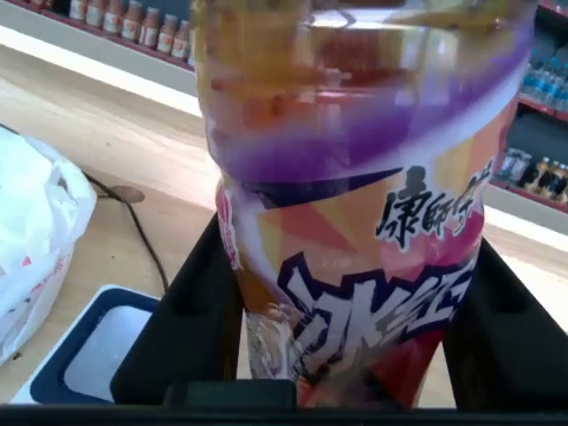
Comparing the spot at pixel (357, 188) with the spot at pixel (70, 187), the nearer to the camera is the spot at pixel (357, 188).
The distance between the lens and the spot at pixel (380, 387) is 9 centimeters.
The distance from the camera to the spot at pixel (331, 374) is 9 centimeters.
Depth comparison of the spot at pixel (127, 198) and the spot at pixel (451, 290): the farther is the spot at pixel (127, 198).
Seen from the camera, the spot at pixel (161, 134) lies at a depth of 54 centimeters.
